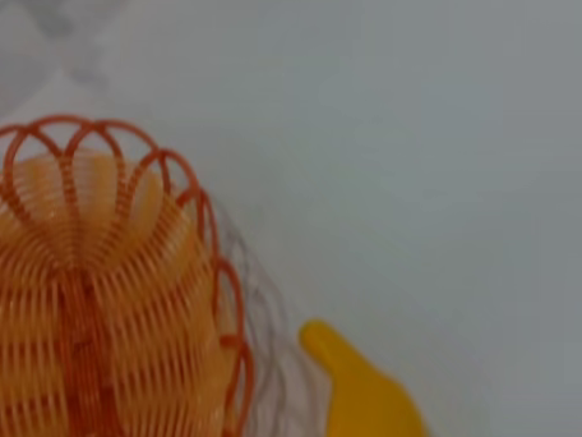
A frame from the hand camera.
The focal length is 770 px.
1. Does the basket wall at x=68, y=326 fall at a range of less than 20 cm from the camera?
no
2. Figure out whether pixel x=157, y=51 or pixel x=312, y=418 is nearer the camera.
pixel x=312, y=418
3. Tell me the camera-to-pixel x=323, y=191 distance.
~34.4 cm
